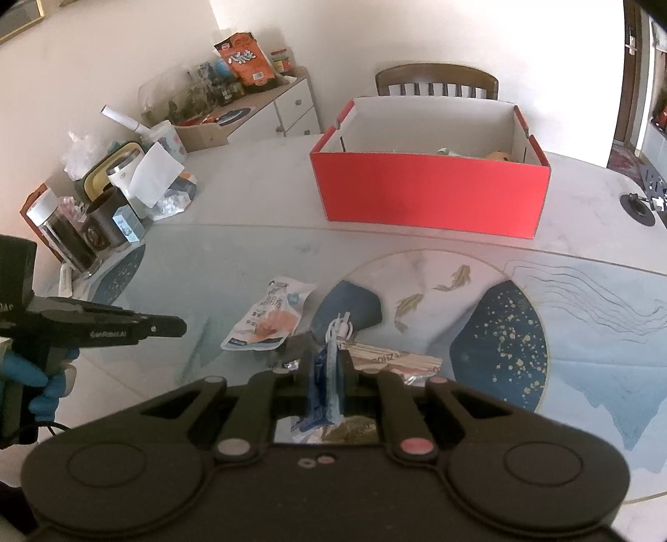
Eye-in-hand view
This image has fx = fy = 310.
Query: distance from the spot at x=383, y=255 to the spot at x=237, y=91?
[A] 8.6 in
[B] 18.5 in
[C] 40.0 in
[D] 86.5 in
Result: C
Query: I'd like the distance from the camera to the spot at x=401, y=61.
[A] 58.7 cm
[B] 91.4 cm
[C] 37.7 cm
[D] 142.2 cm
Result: B
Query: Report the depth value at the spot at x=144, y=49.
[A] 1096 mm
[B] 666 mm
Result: B
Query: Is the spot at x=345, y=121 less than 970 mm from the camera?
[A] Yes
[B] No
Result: A
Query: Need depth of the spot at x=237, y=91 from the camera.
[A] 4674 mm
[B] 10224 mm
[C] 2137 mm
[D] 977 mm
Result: D
